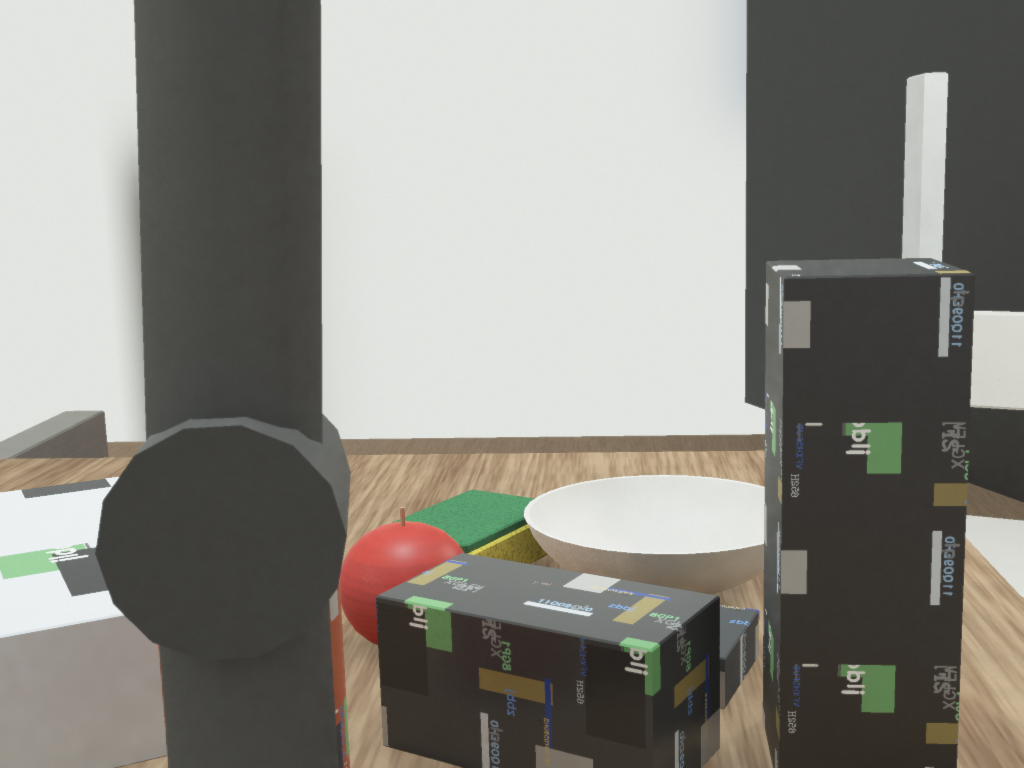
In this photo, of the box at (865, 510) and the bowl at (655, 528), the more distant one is the bowl.
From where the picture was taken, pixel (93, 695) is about 532 mm away.
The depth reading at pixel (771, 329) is 512 mm.
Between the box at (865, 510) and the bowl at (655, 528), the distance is 351 mm.
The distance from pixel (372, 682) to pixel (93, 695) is 143 mm.
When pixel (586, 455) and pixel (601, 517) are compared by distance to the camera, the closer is pixel (601, 517).
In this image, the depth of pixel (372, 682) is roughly 623 mm.
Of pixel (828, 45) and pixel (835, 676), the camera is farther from pixel (828, 45).
